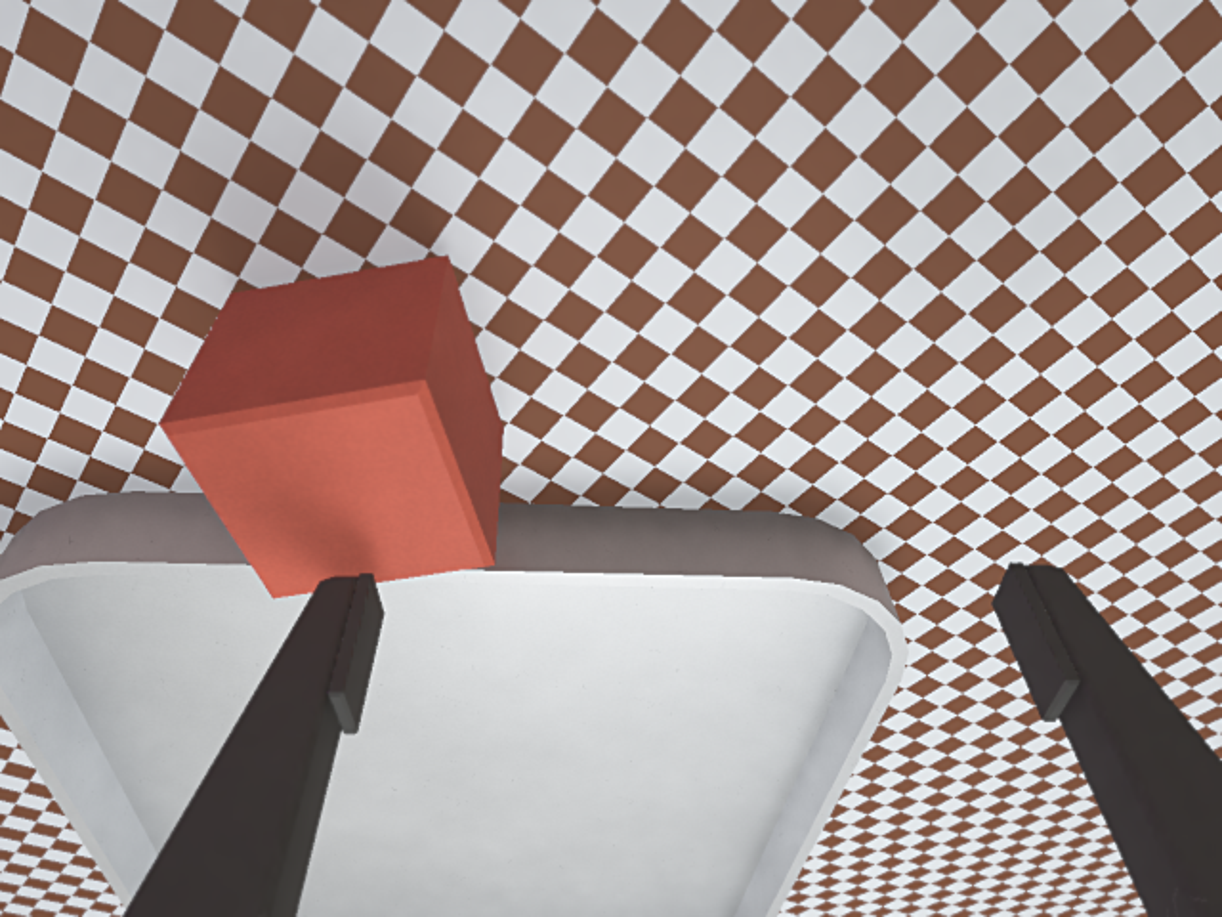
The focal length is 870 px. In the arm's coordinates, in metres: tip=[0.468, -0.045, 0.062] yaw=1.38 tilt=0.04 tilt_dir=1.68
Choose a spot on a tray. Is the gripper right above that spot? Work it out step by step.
Tray: at (474, 703)
Going straight down, the gripper lands at: (662, 411)
Gap right in the image: about -0.049 m
Gap up in the image: about -0.098 m
Image right, in the arm's axes = (cos(yaw), sin(yaw)) = (cos(1.38), sin(1.38)) = (0.190, 0.982)
Image up, in the arm's axes = (-sin(yaw), cos(yaw)) = (-0.982, 0.190)
Move = gap right * image right + gap up * image up = -0.049 * (0.190, 0.982) + (-0.098) * (-0.982, 0.190) = (0.087, -0.067) m
Target = tip + move = (0.468, -0.045) + (0.087, -0.067) = (0.555, -0.112) m
Distance to move = sqrt(0.087^2 + (-0.067)^2) = 0.110 m
Lined up (within 0.02 m)? 0.110 >= 0.02, so no
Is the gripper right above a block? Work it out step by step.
Block: at (346, 428)
Going straight down, the gripper lands at: (662, 411)
Gap right in the image: about -0.052 m
Gap up in the image: about 0.031 m
Image right, in the arm's axes = (cos(yaw), sin(yaw)) = (cos(1.38), sin(1.38)) = (0.190, 0.982)
Image up, in the arm's axes = (-sin(yaw), cos(yaw)) = (-0.982, 0.190)
Move = gap right * image right + gap up * image up = -0.052 * (0.190, 0.982) + 0.031 * (-0.982, 0.190) = (-0.040, -0.045) m
Target = tip + move = (0.468, -0.045) + (-0.040, -0.045) = (0.428, -0.090) m
Distance to move = sqrt((-0.040)^2 + (-0.045)^2) = 0.060 m
Lined up (within 0.02 m)? 0.060 >= 0.02, so no
